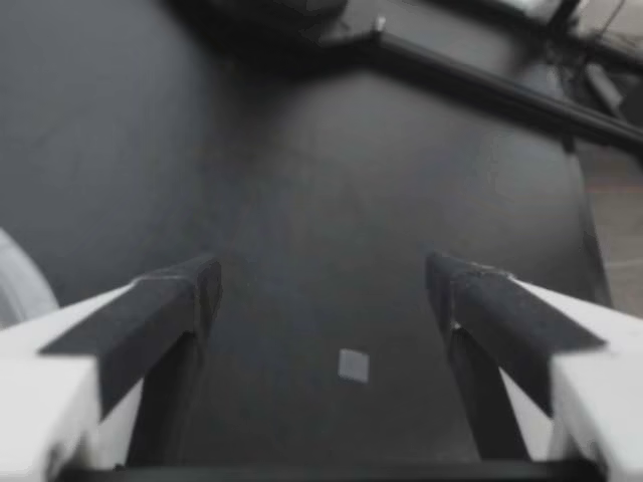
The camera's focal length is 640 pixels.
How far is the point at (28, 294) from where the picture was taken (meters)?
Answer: ~0.328 m
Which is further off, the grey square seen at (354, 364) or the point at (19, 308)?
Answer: The grey square seen at (354, 364)
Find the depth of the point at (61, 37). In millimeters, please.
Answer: ~473 mm
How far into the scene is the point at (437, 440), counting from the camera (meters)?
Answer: ~0.380 m
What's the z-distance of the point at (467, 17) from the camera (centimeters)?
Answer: ~71.6 cm
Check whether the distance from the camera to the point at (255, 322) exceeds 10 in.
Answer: Yes
